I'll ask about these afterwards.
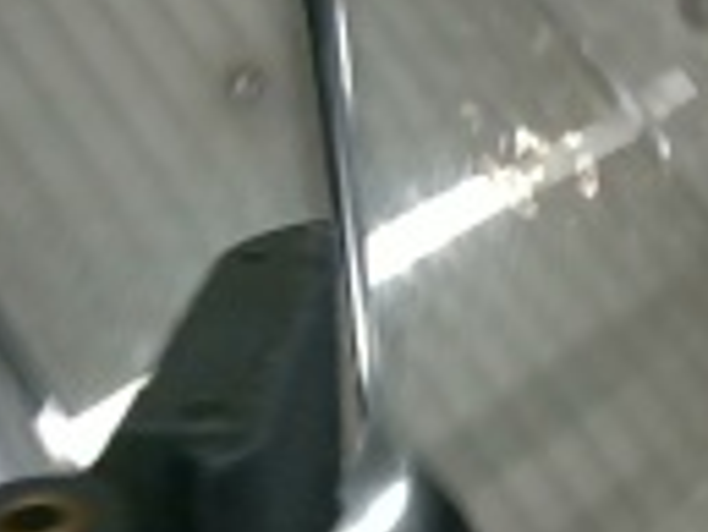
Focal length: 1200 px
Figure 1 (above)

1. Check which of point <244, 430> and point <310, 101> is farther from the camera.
Point <310, 101> is farther.
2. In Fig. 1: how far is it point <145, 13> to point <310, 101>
38 mm
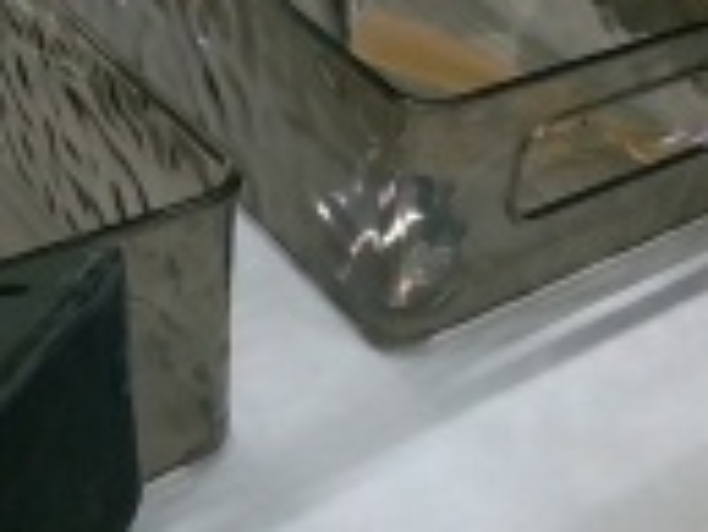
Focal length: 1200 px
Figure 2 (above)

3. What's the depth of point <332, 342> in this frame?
316 mm from the camera.
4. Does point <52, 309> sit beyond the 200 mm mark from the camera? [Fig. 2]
no
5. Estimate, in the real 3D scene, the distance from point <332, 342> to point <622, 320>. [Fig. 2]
It's about 82 mm.
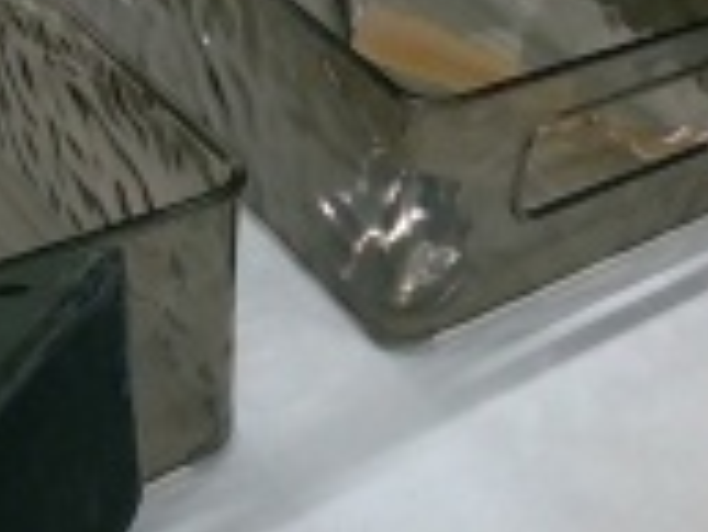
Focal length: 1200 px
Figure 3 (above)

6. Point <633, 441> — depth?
Somewhere near 292 mm.
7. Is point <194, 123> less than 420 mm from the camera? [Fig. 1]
yes
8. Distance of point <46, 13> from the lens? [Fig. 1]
It's 247 mm away.
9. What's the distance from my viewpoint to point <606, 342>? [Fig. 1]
Point <606, 342> sits about 241 mm away.
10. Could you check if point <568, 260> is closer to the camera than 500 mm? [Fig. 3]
yes
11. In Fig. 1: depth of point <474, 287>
It's 240 mm away.
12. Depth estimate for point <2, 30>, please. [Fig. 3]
331 mm, roughly.
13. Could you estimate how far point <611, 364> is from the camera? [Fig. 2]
It's 315 mm away.
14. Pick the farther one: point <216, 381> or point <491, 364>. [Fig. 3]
Point <491, 364> is the more distant one.
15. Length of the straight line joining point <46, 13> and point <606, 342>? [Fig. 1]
I'd say 132 mm.
